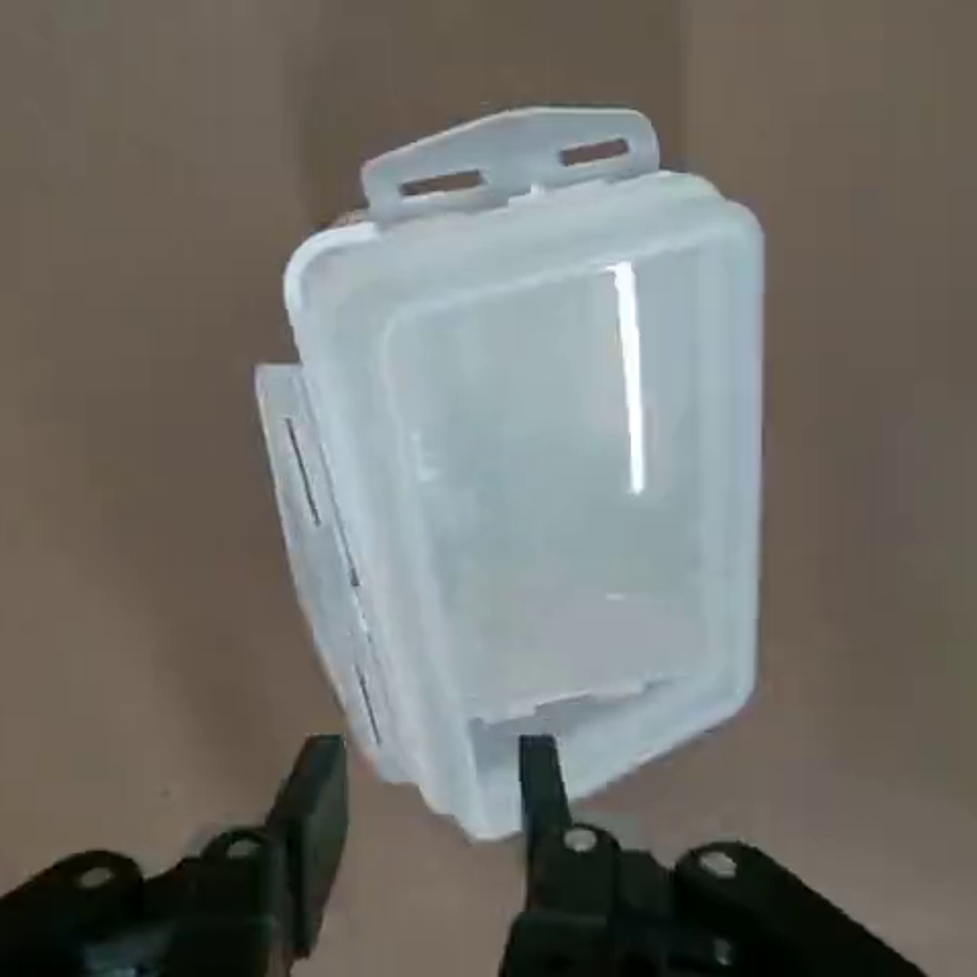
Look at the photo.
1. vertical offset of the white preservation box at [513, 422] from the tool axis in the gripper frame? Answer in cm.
6.4 up
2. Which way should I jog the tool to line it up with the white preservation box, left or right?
right
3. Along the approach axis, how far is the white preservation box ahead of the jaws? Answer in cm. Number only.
13.0
